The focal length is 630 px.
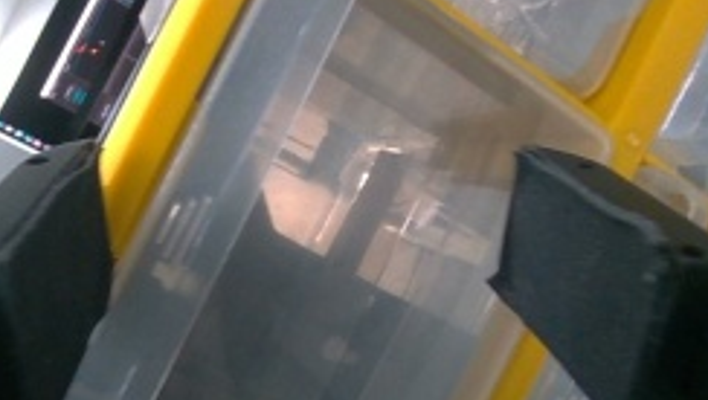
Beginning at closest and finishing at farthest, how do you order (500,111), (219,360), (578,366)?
1. (578,366)
2. (219,360)
3. (500,111)

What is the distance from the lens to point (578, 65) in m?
0.15

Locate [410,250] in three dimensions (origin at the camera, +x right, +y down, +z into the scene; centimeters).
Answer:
(1.1, 1.1, 13.2)

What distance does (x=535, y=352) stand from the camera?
0.470ft

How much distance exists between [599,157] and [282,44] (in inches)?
3.09

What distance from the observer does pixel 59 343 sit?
7.3 cm

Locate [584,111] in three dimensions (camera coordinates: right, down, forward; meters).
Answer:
(0.049, -0.019, 0.145)

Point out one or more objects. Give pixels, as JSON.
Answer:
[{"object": "clear drawer", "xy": [294, 230]}]

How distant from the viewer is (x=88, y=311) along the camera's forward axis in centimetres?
8.2

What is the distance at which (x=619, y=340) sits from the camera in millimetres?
83

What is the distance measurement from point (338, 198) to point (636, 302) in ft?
0.20

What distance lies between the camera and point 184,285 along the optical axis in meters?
0.09

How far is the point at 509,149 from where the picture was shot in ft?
0.45

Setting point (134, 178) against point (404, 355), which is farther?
point (404, 355)

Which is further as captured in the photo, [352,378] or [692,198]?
[692,198]

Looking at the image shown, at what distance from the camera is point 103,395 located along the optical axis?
0.282 feet

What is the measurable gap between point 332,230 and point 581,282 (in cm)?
5.0

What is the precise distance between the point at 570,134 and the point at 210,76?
0.262ft
